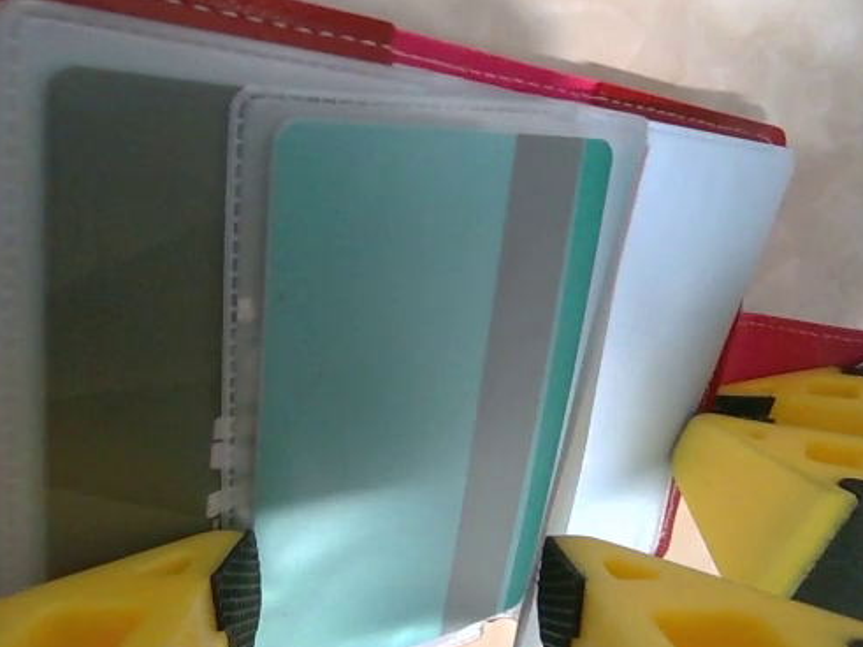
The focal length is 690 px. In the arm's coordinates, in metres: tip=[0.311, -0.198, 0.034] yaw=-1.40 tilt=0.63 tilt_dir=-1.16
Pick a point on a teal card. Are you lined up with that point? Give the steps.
Teal card: at (389, 394)
Where the gripper would land if lowered vertically: (360, 529)
Offset right in the image ~ 0.005 m
Offset up in the image ~ 0.022 m
Image right, in the arm's axes = (cos(yaw), sin(yaw)) = (cos(-1.40), sin(-1.40)) = (0.170, -0.985)
Image up, in the arm's axes = (-sin(yaw), cos(yaw)) = (0.985, 0.170)
Move = offset right * image right + offset up * image up = 0.005 * (0.170, -0.985) + 0.022 * (0.985, 0.170) = (0.023, -0.001) m
Target = tip + move = (0.311, -0.198) + (0.023, -0.001) = (0.334, -0.199) m
Length of the move = sqrt(0.023**2 + (-0.001)**2) = 0.023 m
Lined up (within 0.02 m)? 0.023 >= 0.02, so no
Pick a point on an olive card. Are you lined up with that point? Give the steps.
Olive card: at (134, 324)
Where the gripper would land if lowered vertically: (360, 529)
Offset right in the image ~ -0.028 m
Offset up in the image ~ 0.037 m
Image right, in the arm's axes = (cos(yaw), sin(yaw)) = (cos(-1.40), sin(-1.40)) = (0.170, -0.985)
Image up, in the arm's axes = (-sin(yaw), cos(yaw)) = (0.985, 0.170)
Move = offset right * image right + offset up * image up = -0.028 * (0.170, -0.985) + 0.037 * (0.985, 0.170) = (0.032, 0.034) m
Target = tip + move = (0.311, -0.198) + (0.032, 0.034) = (0.343, -0.164) m
Length of the move = sqrt(0.032**2 + 0.034**2) = 0.047 m
Lined up (within 0.02 m)? 0.047 >= 0.02, so no
